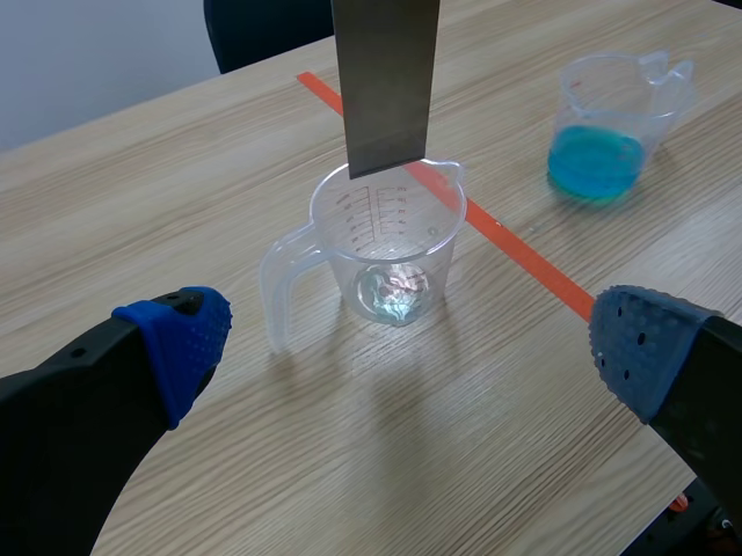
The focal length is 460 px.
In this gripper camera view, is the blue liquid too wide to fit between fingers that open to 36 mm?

Yes

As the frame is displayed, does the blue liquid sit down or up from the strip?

up

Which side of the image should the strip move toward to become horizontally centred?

left

